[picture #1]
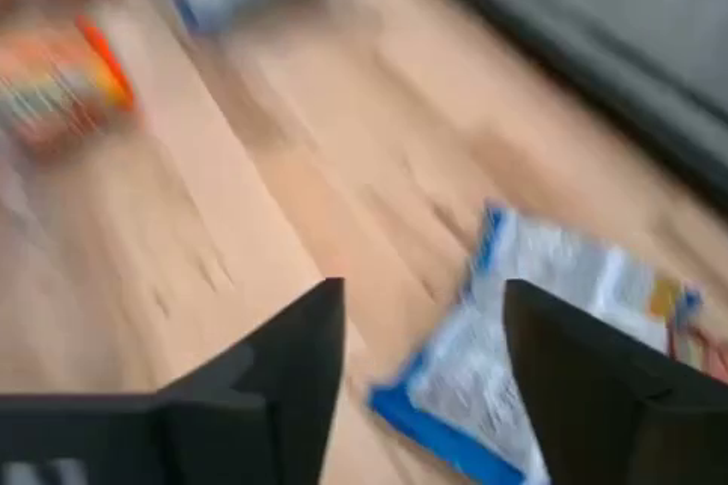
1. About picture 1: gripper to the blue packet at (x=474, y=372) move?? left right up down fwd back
right by 2.7 centimeters; down by 7.0 centimeters; forward by 6.6 centimeters
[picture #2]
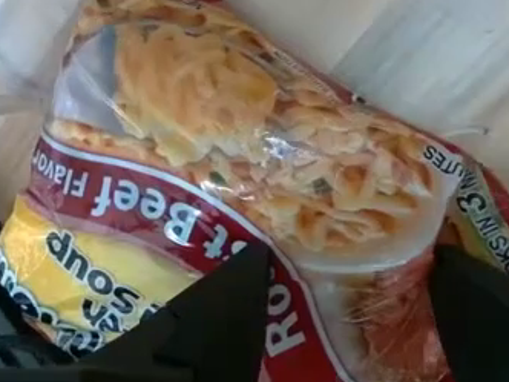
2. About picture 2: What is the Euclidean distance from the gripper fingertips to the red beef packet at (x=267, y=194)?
about 2.8 centimeters
